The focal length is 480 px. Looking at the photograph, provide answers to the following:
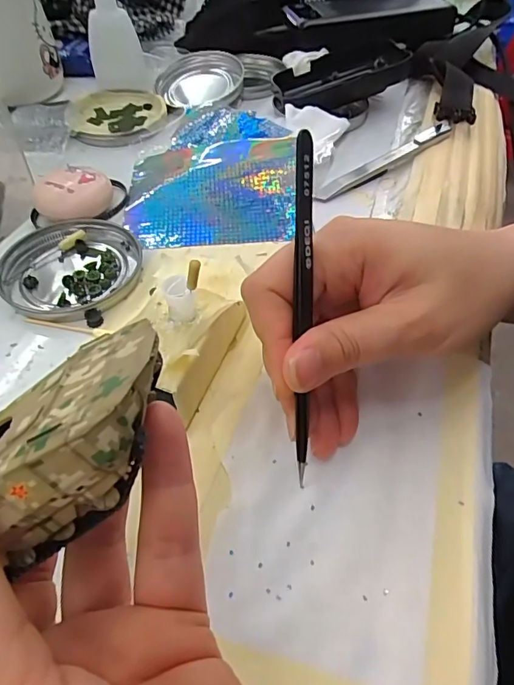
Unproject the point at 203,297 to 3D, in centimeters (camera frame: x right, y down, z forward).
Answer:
(-2.4, -2.0, 21.9)

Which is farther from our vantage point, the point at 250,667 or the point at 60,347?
the point at 60,347

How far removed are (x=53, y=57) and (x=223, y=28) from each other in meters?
0.160

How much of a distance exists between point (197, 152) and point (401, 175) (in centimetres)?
14.8

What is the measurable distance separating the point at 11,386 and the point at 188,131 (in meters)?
0.240

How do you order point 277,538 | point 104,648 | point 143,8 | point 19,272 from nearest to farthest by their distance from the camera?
point 104,648, point 277,538, point 19,272, point 143,8

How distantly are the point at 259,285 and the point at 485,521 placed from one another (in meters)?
0.127

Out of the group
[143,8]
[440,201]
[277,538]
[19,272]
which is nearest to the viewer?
[277,538]

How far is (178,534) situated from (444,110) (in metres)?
0.374

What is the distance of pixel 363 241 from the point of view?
0.178 meters

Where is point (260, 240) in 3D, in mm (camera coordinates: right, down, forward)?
(2, -64, 299)

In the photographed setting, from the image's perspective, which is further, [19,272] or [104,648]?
[19,272]

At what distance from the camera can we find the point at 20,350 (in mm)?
243

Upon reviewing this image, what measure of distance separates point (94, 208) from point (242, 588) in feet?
0.786

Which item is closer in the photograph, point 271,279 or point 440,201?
point 271,279

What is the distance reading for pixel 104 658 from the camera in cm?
11.6

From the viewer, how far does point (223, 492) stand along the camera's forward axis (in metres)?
0.193

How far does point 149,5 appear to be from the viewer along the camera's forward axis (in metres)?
0.513

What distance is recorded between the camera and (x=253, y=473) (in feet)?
0.649

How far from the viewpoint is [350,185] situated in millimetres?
326

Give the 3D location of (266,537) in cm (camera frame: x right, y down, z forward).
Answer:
(0.4, 7.4, 18.2)

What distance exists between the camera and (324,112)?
36.9 cm

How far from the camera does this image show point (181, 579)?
12.3 centimetres
